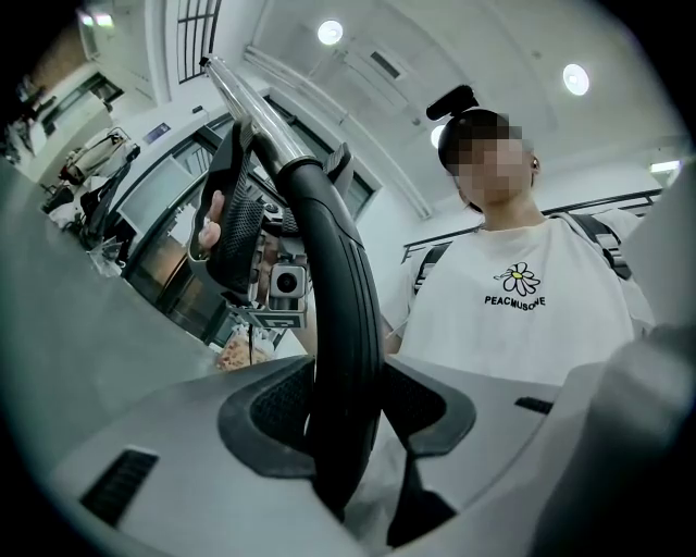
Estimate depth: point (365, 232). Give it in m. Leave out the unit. 3.34
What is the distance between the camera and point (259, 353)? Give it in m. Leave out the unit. 1.99
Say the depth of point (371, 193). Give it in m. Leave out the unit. 3.98
